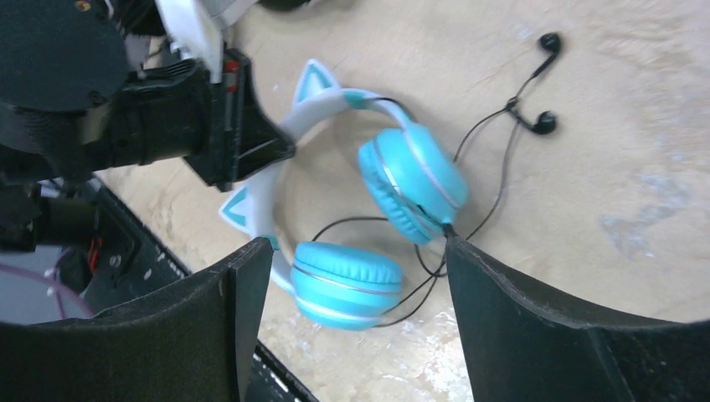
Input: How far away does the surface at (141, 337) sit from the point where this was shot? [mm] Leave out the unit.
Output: 62
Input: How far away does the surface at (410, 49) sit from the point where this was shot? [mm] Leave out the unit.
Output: 330
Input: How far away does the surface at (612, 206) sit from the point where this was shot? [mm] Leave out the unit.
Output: 248
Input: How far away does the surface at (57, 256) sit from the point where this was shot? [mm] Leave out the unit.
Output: 515
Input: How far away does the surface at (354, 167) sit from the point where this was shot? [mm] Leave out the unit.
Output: 338
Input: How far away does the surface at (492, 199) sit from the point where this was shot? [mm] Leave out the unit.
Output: 282
